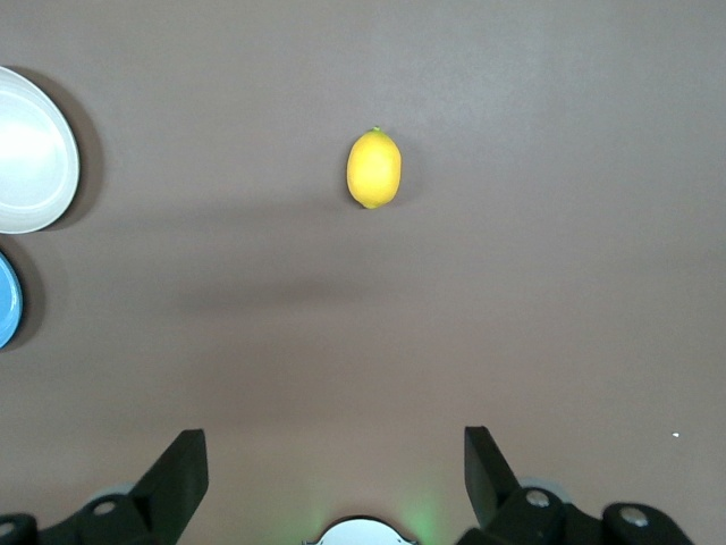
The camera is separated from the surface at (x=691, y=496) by 67.6cm.
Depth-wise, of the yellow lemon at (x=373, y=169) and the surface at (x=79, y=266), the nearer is the yellow lemon at (x=373, y=169).
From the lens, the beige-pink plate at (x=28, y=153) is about 53.8cm away.
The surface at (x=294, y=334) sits 61.1cm from the camera.
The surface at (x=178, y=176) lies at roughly 55.2cm from the camera.
